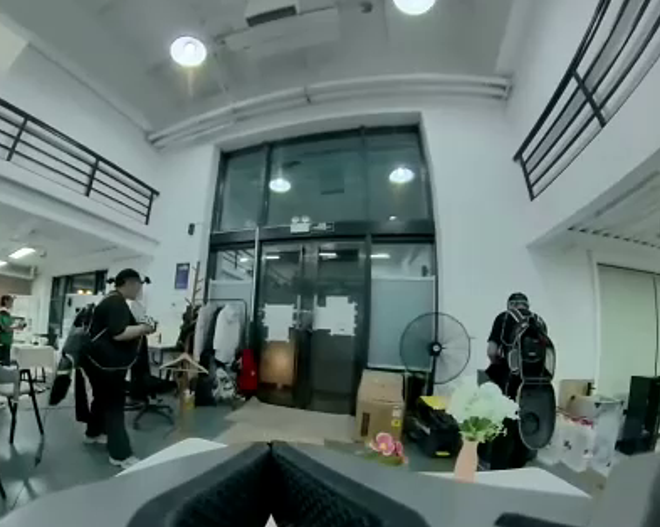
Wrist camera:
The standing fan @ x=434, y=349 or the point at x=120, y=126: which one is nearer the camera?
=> the standing fan @ x=434, y=349
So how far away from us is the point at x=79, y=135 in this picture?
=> 287 cm
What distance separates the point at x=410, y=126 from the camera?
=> 463 cm
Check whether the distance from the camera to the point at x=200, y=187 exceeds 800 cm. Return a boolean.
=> false
